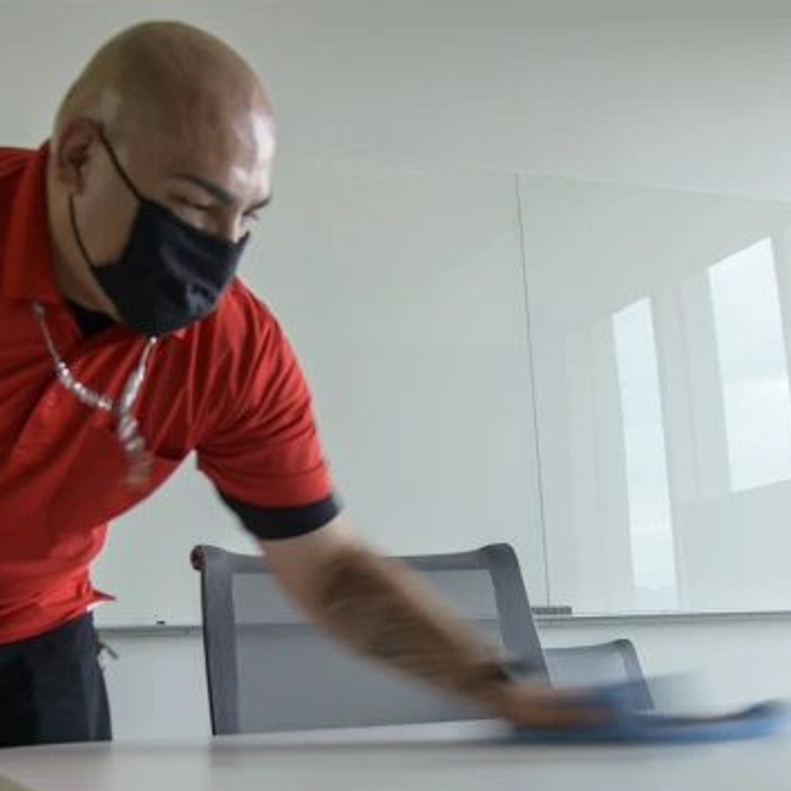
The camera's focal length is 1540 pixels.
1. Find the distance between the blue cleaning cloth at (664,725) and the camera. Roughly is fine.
140 centimetres.
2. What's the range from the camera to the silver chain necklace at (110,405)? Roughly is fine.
164 centimetres.
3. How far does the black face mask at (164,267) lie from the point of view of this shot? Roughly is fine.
155 centimetres.
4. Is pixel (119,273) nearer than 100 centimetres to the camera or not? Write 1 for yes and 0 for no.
0
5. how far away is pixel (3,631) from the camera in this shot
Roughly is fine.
171 centimetres.
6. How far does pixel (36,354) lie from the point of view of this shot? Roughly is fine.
158 centimetres.
